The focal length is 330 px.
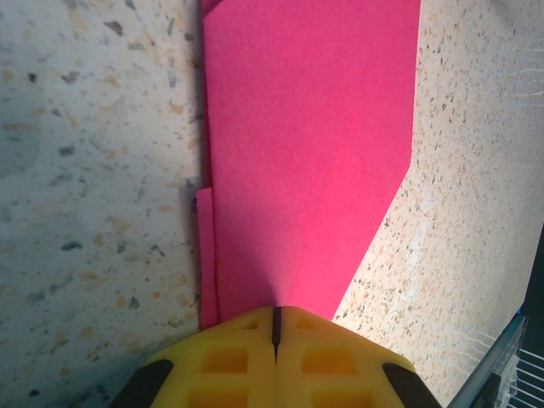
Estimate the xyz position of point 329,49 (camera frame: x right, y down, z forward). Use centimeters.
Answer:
(1.5, -4.0, 8.6)

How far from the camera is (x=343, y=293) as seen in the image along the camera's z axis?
118 millimetres

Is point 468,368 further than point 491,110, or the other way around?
point 468,368

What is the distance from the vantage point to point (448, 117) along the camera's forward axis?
15.9cm

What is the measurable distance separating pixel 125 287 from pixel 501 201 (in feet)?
0.999

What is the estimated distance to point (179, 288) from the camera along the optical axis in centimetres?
7.2

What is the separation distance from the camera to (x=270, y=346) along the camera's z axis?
0.223 ft

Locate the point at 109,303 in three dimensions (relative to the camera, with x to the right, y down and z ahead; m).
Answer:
(-0.031, 0.019, 0.062)

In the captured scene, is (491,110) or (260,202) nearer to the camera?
(260,202)

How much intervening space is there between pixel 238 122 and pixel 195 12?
0.022m

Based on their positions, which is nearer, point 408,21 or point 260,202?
point 260,202

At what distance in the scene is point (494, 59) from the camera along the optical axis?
191 millimetres

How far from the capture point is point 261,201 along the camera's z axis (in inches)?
3.12

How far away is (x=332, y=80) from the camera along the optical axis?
90mm

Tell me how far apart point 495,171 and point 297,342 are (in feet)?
0.785

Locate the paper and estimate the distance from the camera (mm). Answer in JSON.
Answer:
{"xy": [306, 153], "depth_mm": 88}

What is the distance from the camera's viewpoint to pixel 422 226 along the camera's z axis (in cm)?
16.3

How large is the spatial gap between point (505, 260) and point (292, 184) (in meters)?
0.354
